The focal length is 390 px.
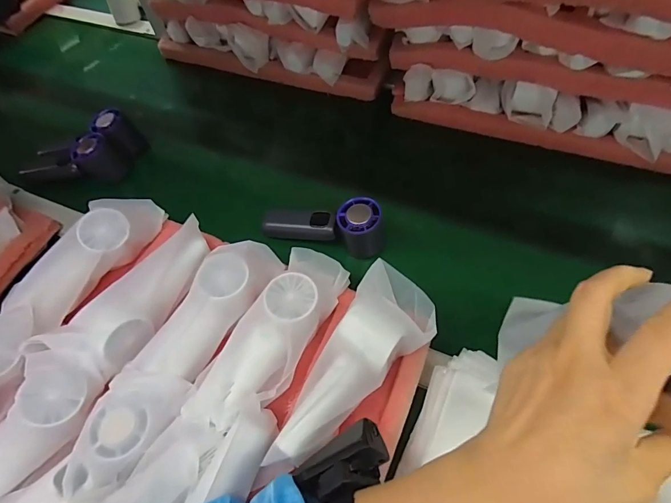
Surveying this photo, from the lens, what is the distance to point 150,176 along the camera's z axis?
0.64 metres

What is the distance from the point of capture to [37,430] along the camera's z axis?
34.0cm

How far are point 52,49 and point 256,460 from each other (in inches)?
44.46

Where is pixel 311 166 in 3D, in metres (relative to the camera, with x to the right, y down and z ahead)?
(-0.046, -0.163, 0.742)

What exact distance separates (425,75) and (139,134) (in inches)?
17.83

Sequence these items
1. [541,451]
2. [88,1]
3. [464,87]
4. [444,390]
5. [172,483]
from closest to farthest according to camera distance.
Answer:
[541,451]
[172,483]
[444,390]
[464,87]
[88,1]

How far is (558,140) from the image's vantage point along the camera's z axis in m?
0.55

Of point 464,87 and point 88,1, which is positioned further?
point 88,1

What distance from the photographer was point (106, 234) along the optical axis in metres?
0.44

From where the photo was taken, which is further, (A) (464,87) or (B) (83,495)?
(A) (464,87)

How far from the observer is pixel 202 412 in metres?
0.34

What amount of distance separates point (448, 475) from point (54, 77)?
125.5cm

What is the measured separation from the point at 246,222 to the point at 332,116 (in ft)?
0.94

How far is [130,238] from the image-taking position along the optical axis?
0.45m

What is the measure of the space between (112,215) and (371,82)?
43.4cm

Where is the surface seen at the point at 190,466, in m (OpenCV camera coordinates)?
(-0.120, 0.179, 0.323)

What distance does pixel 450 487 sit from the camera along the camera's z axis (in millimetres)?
218

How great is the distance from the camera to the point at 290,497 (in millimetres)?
260

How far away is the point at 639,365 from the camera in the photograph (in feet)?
0.63

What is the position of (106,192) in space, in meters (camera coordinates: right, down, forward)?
(-0.347, -0.089, 0.589)

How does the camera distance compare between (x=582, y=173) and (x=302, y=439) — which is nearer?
(x=302, y=439)

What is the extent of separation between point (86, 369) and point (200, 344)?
0.343 ft

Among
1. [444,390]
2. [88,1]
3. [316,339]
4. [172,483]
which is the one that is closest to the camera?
[172,483]
